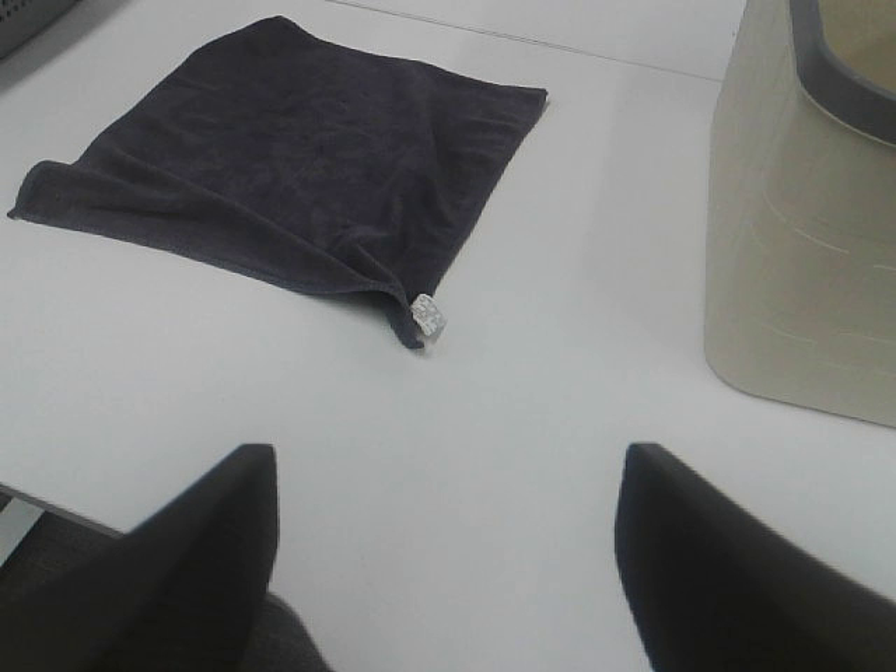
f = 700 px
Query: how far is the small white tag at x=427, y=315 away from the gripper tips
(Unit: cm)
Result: Approx. 34.1 centimetres
